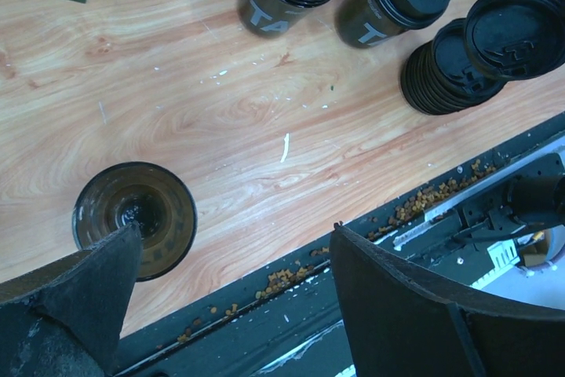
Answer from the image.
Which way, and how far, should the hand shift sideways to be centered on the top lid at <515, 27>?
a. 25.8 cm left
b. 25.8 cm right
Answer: b
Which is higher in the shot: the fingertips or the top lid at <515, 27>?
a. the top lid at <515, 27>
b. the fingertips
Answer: a
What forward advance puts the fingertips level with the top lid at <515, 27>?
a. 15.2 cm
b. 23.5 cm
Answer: b
